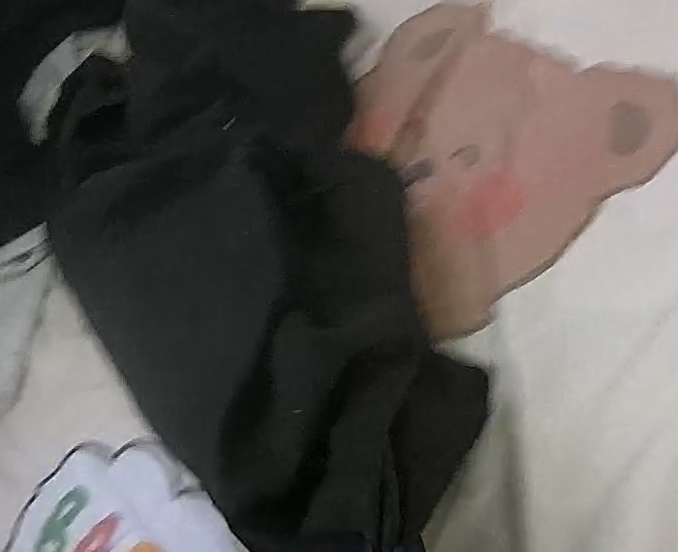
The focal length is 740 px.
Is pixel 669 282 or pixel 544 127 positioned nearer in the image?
pixel 669 282

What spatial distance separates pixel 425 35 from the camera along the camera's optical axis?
16.42 inches

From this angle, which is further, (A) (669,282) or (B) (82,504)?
(B) (82,504)

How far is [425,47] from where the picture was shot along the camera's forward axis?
16.11 inches

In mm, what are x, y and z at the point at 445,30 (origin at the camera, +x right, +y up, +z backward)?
(59, 143, -410)

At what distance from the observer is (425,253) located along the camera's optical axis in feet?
1.050

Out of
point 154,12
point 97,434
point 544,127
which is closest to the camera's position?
point 544,127

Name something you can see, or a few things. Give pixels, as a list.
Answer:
- black garment (255, 259)

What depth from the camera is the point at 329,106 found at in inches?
15.45

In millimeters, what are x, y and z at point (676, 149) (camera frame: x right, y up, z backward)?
(137, 56, -282)

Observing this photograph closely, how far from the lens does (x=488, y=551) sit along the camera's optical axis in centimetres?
23.0

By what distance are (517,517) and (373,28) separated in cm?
32.3

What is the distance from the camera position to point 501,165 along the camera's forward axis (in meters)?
0.326

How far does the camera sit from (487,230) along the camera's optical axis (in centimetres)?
30.9

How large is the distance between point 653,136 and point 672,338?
0.326 feet

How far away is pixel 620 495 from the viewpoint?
0.709ft

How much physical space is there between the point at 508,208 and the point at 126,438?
0.711 feet

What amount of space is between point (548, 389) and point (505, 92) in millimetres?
165
